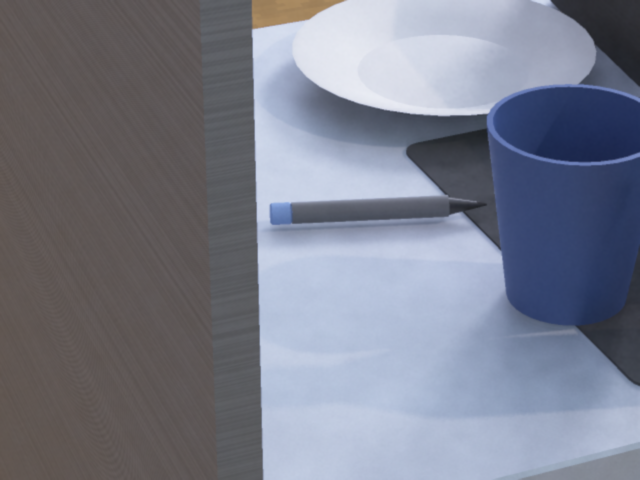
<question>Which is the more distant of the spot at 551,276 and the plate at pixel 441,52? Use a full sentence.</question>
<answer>Of the spot at 551,276 and the plate at pixel 441,52, the more distant from the viewpoint is the plate at pixel 441,52.</answer>
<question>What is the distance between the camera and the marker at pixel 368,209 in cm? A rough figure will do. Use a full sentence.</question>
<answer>The range from the camera to the marker at pixel 368,209 is 113 cm.</answer>
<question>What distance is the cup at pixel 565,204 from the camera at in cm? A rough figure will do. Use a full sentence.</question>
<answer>The camera is separated from the cup at pixel 565,204 by 100 cm.</answer>
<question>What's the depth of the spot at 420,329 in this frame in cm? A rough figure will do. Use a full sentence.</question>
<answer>The estimated depth of the spot at 420,329 from the camera is 104 cm.</answer>
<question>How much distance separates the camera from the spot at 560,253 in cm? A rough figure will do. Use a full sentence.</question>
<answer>From where the picture was taken, the spot at 560,253 is about 102 cm away.</answer>
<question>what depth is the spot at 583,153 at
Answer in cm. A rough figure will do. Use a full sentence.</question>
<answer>The photo places the spot at 583,153 at a depth of 107 cm.</answer>
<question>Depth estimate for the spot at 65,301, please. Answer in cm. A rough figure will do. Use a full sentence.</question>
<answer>The spot at 65,301 is at a depth of 108 cm.</answer>
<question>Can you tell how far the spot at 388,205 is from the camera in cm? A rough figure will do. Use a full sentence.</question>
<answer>Looking through the camera, the spot at 388,205 is about 113 cm away.</answer>
